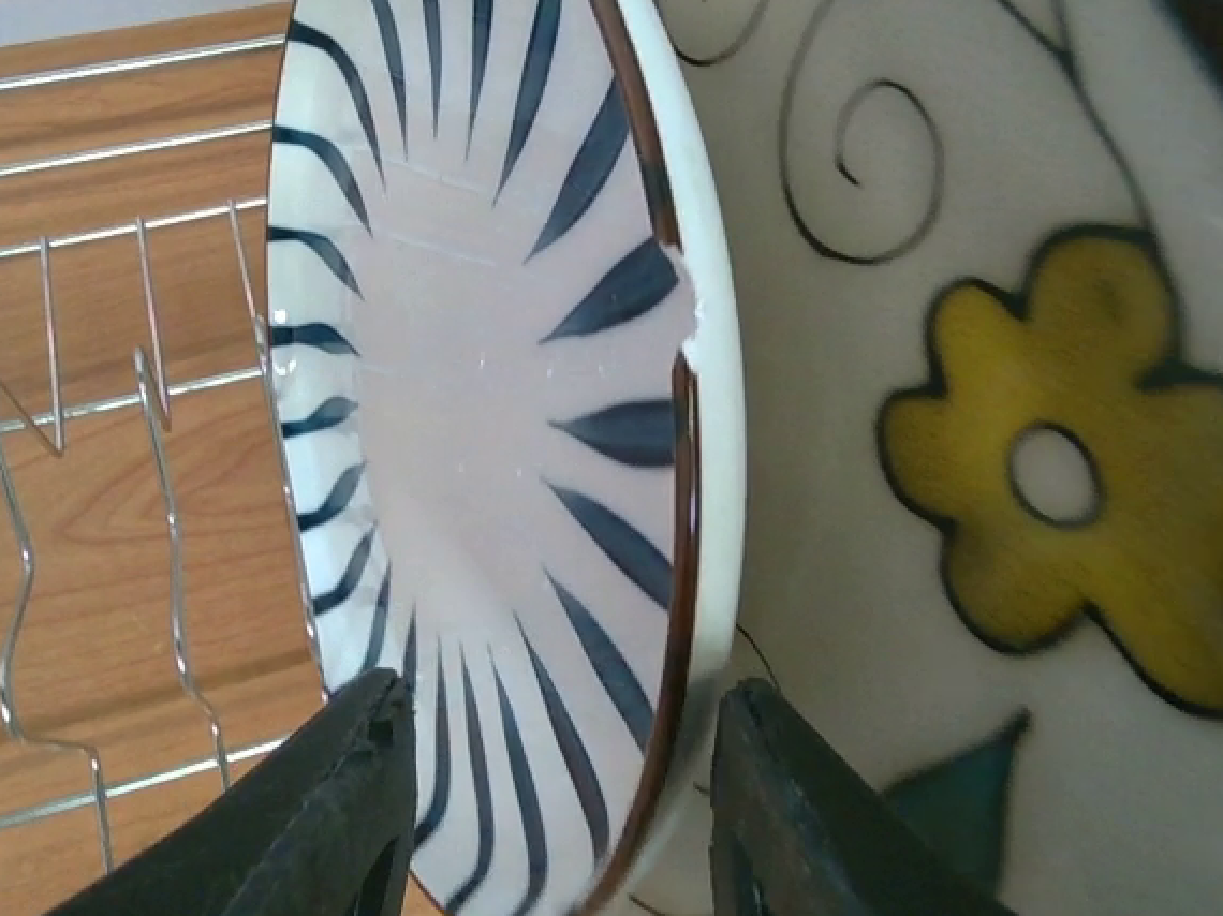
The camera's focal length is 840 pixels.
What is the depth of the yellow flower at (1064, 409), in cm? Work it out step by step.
Physical size ≈ 4.2 cm
Edge pixels: (1064, 234), (1064, 633)
Size in the image = 633 - 234 = 399 px
Distance from the camera = focal length * physical size / size in the image = 840 * 4.2 / 399 = 8.8 cm
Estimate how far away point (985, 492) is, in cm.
9.5
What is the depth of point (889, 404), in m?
0.106
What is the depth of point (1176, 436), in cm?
7.4
